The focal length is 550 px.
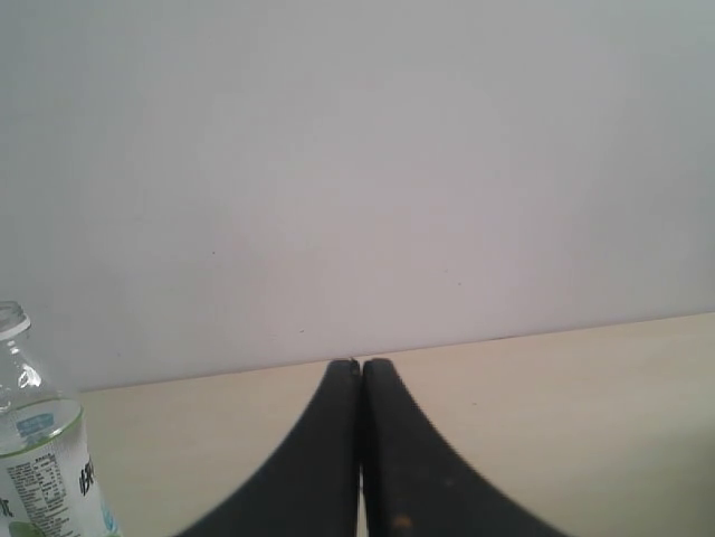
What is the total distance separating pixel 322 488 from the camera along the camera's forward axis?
7.1 centimetres

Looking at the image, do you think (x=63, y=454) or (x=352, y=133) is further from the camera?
(x=352, y=133)

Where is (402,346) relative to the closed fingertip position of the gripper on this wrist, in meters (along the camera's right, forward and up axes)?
(0.062, 0.625, -0.103)

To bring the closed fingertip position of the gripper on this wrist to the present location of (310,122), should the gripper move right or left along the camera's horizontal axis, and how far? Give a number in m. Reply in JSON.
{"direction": "left", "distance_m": 0.054}

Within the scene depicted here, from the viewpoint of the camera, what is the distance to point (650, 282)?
736 millimetres

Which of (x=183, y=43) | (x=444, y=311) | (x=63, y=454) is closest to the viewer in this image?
(x=63, y=454)

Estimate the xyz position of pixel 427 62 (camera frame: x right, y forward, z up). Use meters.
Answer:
(0.080, 0.615, 0.203)

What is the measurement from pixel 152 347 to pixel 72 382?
12.1 centimetres

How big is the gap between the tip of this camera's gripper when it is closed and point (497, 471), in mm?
424

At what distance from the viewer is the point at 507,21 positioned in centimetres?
60.5

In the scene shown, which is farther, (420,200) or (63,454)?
(420,200)

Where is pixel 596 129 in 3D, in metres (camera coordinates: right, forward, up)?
(0.285, 0.657, 0.137)

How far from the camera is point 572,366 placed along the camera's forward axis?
0.644 m

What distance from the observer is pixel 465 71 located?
0.621m

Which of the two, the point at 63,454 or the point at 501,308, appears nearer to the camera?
the point at 63,454

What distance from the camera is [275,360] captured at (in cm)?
74.4

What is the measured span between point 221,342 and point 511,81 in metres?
0.485

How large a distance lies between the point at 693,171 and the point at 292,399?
562 millimetres

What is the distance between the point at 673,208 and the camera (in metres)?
0.702

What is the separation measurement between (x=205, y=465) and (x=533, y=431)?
0.324m

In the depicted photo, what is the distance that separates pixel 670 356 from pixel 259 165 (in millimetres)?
527

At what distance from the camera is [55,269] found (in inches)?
26.75

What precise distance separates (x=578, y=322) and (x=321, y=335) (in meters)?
0.347

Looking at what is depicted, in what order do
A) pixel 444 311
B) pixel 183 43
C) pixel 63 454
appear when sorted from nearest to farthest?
pixel 63 454, pixel 183 43, pixel 444 311

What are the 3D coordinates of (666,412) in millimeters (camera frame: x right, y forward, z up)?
(304, 545, -164)

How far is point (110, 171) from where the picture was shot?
0.639 m

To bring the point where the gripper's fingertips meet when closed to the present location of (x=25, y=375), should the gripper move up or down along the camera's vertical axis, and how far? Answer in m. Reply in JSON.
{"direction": "down", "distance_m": 0.053}
